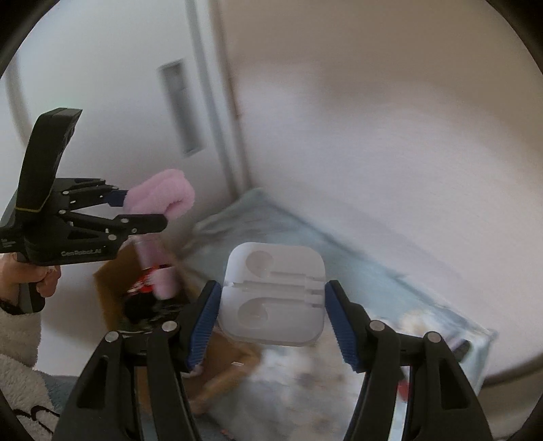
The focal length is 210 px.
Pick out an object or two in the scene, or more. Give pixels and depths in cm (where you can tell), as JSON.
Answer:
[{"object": "pink plush", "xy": [163, 193]}, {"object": "translucent white earphone case", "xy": [275, 295], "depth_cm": 11.5}, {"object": "white door", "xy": [102, 102]}, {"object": "open cardboard box", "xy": [112, 288], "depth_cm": 36.2}]

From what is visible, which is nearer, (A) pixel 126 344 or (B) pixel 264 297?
(A) pixel 126 344

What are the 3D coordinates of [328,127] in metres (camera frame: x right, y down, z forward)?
(0.088, -0.156, 0.287)

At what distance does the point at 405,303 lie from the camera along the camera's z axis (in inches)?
12.67

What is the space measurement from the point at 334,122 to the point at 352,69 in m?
0.090

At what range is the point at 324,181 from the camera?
362mm

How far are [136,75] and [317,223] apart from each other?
1.545 ft

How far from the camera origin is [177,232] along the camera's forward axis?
0.490 meters

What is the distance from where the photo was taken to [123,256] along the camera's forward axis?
0.367 metres

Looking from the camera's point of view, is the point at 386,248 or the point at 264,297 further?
the point at 386,248

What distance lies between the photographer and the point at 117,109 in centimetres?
24.4

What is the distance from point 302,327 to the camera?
0.357ft

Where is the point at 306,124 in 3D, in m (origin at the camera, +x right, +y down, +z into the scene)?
(0.059, -0.171, 0.312)

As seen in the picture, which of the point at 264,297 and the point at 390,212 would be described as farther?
the point at 390,212

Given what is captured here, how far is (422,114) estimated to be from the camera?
17.0cm

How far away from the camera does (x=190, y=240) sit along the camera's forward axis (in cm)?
48.7

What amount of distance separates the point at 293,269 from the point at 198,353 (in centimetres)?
7.4

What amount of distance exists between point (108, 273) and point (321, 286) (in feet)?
1.495
